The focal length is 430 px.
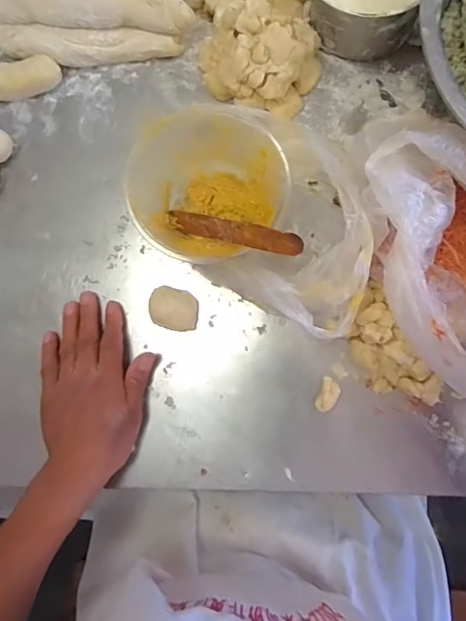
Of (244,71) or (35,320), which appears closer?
(244,71)

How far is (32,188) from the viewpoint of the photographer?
543mm

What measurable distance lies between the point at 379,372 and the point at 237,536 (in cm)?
23.9

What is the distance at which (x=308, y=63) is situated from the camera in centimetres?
47.4

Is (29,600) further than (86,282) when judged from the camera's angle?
No

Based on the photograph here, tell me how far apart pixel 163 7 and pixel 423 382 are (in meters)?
0.522

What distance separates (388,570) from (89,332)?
1.344 feet

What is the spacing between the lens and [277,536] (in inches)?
20.84

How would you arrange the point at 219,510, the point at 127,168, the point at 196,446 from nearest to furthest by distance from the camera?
the point at 127,168 < the point at 196,446 < the point at 219,510

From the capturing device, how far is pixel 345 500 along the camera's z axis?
55.1 centimetres

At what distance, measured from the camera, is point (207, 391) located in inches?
19.56

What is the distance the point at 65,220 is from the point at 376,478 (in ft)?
1.485

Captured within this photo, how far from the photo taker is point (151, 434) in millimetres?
498

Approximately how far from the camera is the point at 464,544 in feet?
4.232

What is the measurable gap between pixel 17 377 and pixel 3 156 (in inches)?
10.79

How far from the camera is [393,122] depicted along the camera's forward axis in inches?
15.87

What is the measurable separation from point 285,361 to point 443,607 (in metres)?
0.308

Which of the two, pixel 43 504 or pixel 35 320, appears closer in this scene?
pixel 43 504

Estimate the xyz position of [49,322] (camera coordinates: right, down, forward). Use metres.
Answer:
(-0.212, 0.008, 0.524)

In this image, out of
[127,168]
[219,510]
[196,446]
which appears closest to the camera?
[127,168]

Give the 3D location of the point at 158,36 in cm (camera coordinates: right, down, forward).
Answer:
(-9.7, -35.2, 50.3)

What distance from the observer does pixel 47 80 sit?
0.529m

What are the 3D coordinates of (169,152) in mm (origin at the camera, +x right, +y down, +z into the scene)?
(-72, -179, 464)
